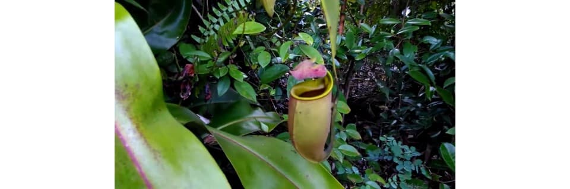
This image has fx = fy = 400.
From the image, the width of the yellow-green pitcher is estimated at 7 cm.
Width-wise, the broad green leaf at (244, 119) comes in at 8 cm.
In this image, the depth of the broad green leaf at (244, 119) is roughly 95 cm.
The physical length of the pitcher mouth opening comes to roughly 7 cm.
